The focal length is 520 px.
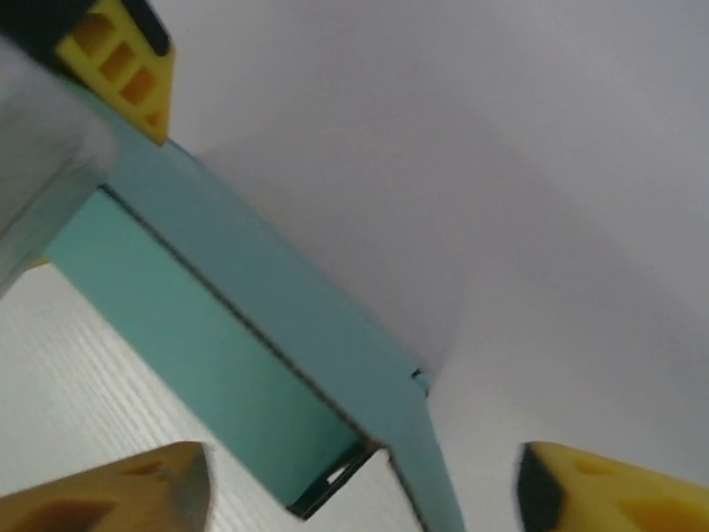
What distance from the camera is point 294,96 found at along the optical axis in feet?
0.82

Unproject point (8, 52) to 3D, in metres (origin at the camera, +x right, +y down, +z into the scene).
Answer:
(-0.043, -0.027, 0.066)

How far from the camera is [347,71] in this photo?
24.8 cm

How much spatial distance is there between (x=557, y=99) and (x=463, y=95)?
41 millimetres

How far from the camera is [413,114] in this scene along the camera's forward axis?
9.43 inches

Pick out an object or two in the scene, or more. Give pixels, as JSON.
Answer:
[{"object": "box", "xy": [224, 309]}]

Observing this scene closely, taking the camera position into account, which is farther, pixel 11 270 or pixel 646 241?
pixel 646 241

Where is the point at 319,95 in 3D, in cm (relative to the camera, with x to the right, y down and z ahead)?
(-1.6, -8.0, 24.8)

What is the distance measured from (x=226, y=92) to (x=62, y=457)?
18.4cm

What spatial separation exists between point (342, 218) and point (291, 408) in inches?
5.40

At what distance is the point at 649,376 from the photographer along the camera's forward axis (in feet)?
0.67

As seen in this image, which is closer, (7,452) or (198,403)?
(198,403)

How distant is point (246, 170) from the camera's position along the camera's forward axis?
246 millimetres

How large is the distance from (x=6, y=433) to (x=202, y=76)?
0.626 feet

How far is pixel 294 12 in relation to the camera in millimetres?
258

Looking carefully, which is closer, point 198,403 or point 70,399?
point 198,403

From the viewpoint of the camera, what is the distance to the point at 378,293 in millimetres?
226

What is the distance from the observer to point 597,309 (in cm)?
21.2
